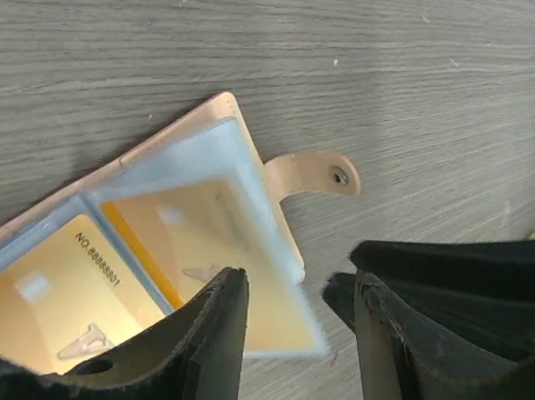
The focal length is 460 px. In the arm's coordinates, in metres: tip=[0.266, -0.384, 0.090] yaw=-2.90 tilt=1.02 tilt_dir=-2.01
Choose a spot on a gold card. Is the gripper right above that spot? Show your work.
Gold card: pixel (68, 300)
Going straight down, the gripper lands at: (195, 255)
Error right in the picture ≈ -0.048 m
Error up in the picture ≈ -0.010 m
Picture right, in the arm's axes = (cos(yaw), sin(yaw)) = (cos(-2.90), sin(-2.90)) = (-0.971, -0.239)
Picture up, in the arm's axes = (-sin(yaw), cos(yaw)) = (0.239, -0.971)
Move = error right × picture right + error up × picture up = -0.048 × (-0.971, -0.239) + (-0.010) × (0.239, -0.971) = (0.044, 0.021) m
Goal = tip + move = (0.266, -0.384) + (0.044, 0.021) = (0.310, -0.363) m
Length of the move = √(0.044² + 0.021²) = 0.049 m
Lined up (within 0.02 m)? 0.049 ≥ 0.02, so no
